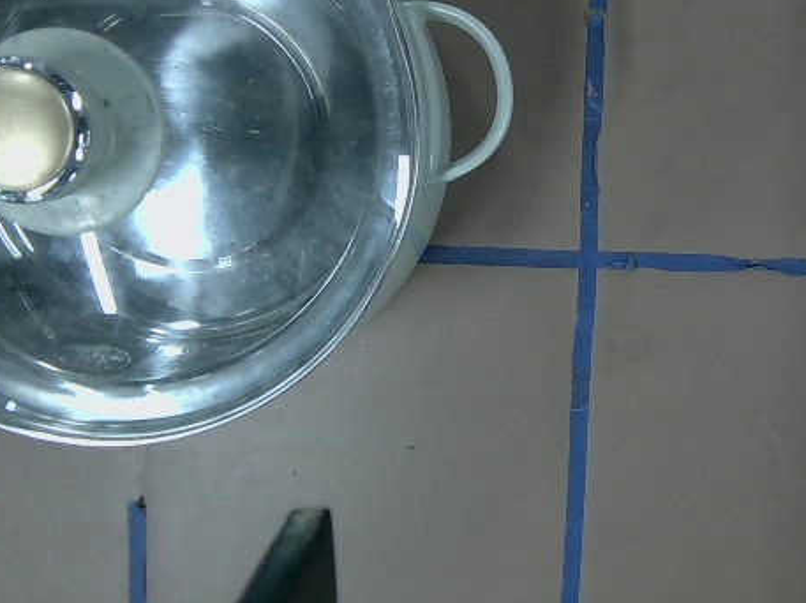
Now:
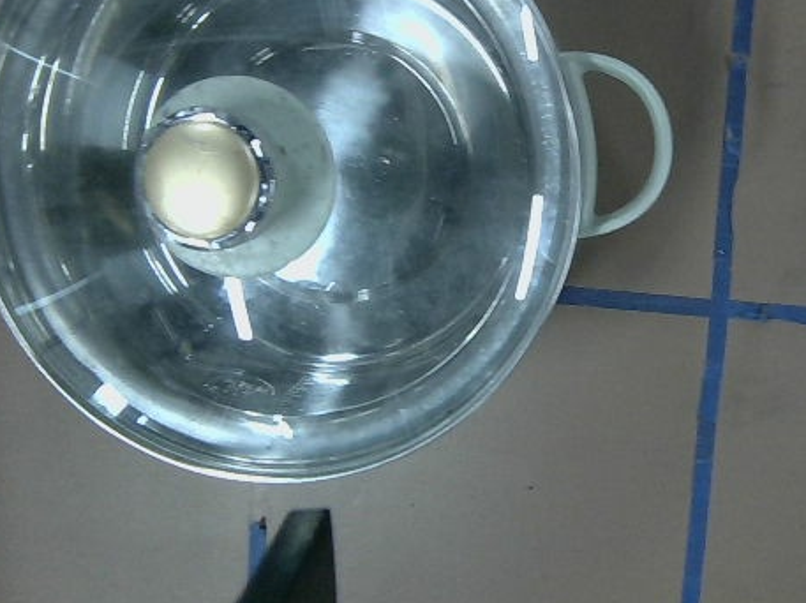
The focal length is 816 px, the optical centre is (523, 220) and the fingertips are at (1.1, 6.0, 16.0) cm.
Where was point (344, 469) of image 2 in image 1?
[196, 427]
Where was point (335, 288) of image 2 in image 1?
[196, 255]
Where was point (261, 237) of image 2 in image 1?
[85, 191]
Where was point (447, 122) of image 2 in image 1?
[303, 82]
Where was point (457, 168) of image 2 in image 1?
[315, 127]
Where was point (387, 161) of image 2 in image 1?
[245, 125]
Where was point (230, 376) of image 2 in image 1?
[82, 345]
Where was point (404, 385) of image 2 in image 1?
[260, 341]
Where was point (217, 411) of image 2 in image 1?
[65, 378]
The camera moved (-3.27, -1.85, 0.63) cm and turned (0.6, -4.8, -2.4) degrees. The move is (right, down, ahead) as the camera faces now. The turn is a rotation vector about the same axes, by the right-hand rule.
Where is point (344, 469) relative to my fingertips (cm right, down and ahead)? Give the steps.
In image 1: (196, 427)
Lens distortion: small
With the camera's turn undone = (196, 427) rotated by (-0.6, 4.8, 2.4) degrees = (264, 418)
Shift in x = 264 - 344 = -80 px
Pixels from centre = 264 - 523 = -259 px
Depth = (focal length * move right - pixels from centre * move ahead) / shift = (816 * (-3.27) - (-259) * 0.63) / (-80) = (-2668.32 - (-163.17)) / (-80) = -2505.15 / (-80) = 31.3 cm
Right of the camera = (x - centre x) * depth / focal length = (344 - 523) * 31.3 / 816 = -6.9 cm
Down from the camera = (y - centre y) * depth / focal length = (469 - 220) * 31.3 / 816 = 9.6 cm
Offset = (right, down, depth) - fingertips = (-6.9, 9.6, 31.3) - (1.1, 6.0, 16.0) = (-8.0, 3.6, 15.3) cm
Between the fingers? no
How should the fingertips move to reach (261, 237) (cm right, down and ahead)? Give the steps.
In image 1: (85, 191)
Lens distortion: small
With the camera's turn undone = (85, 191) rotated by (-0.6, 4.8, 2.4) degrees = (171, 184)
Shift in x = 171 - 261 = -90 px
Pixels from centre = 171 - 523 = -352 px
Depth = (focal length * move right - pixels from centre * move ahead) / shift = (816 * (-3.27) - (-352) * 0.63) / (-90) = (-2668.32 - (-221.76)) / (-90) = -2446.56 / (-90) = 27.2 cm
Right of the camera = (x - centre x) * depth / focal length = (261 - 523) * 27.2 / 816 = -8.7 cm
Down from the camera = (y - centre y) * depth / focal length = (237 - 220) * 27.2 / 816 = 0.6 cm
Offset = (right, down, depth) - fingertips = (-8.7, 0.6, 27.2) - (1.1, 6.0, 16.0) = (-9.8, -5.4, 11.2) cm
Between the fingers? no
